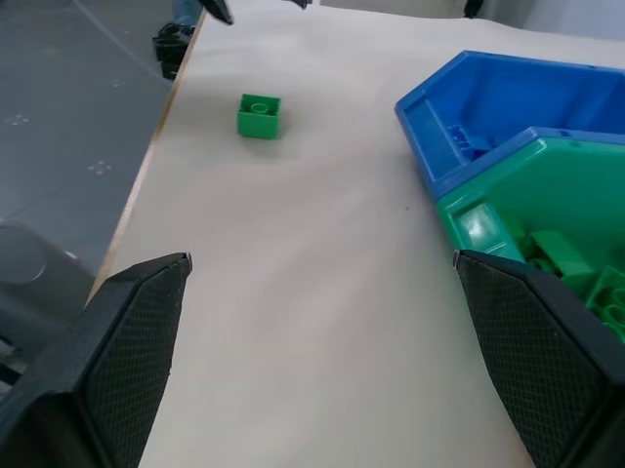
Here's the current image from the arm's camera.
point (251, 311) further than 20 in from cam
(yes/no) no
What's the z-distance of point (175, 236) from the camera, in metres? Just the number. 0.234
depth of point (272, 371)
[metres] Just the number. 0.183
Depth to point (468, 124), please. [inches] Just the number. 12.9
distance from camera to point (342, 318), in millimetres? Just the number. 208
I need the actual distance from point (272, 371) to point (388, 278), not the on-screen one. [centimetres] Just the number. 8.8
